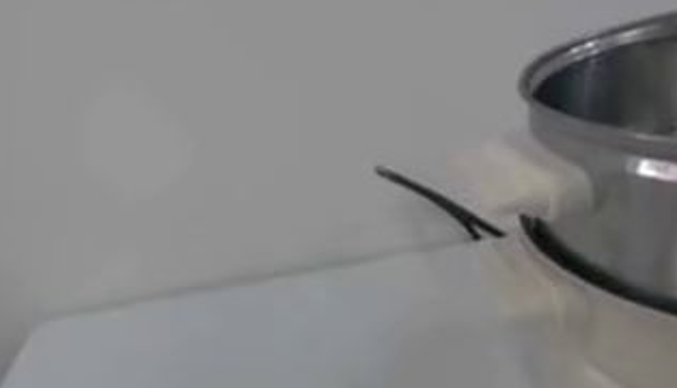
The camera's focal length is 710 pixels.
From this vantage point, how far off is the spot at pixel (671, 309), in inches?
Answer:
Depth: 12.3 inches.
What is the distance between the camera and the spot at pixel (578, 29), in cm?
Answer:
It's roughly 66.9 centimeters from the lens.
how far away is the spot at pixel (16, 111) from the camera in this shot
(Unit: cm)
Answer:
The depth is 62.3 centimeters.
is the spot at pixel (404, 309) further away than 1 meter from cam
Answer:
no
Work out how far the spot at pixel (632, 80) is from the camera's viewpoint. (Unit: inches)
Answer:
About 18.4 inches.
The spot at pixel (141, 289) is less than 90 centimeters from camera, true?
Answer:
yes
